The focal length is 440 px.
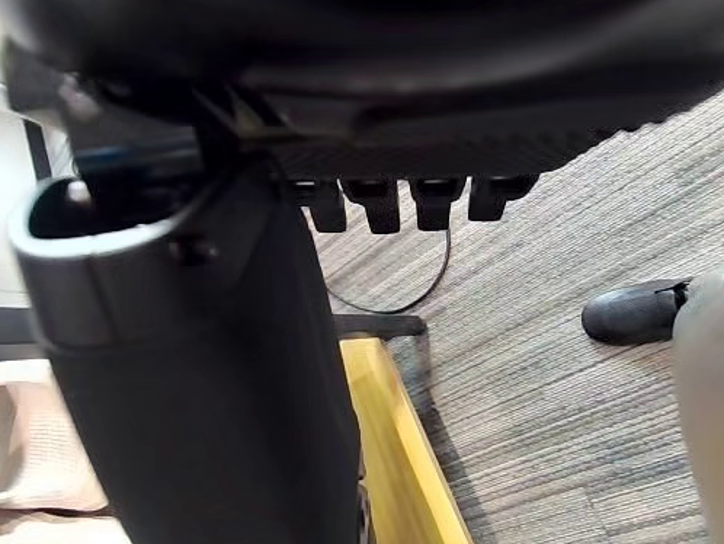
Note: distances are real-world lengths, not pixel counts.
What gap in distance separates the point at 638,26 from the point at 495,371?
588 mm

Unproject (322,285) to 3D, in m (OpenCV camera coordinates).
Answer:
(-0.006, 0.002, 0.068)

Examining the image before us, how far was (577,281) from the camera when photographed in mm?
537

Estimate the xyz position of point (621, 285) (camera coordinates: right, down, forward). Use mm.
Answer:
(315, 17, 510)

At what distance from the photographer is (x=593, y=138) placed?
56mm

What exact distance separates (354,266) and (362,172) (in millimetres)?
660

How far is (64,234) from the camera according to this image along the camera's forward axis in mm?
51

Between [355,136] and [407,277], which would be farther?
[407,277]

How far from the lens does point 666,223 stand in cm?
49.1

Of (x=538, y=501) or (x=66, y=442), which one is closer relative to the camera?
(x=66, y=442)

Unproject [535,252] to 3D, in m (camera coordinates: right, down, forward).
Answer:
(0.233, -0.026, 0.569)

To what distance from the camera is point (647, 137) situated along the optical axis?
0.51 metres

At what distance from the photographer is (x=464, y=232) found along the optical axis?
62.8 centimetres

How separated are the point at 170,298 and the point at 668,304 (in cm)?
55.0

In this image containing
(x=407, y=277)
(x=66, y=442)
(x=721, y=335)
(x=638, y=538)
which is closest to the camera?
(x=721, y=335)

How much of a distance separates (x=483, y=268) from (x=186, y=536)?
58.9 centimetres

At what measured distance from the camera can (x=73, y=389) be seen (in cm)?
4.7

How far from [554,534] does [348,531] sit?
59.4 cm

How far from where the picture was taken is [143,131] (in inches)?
1.94

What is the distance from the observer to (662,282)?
0.48 meters

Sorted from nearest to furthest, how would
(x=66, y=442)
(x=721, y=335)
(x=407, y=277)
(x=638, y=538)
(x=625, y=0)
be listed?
(x=625, y=0) → (x=721, y=335) → (x=66, y=442) → (x=638, y=538) → (x=407, y=277)

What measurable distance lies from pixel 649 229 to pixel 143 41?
0.58 metres

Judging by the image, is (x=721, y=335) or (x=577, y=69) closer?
(x=577, y=69)
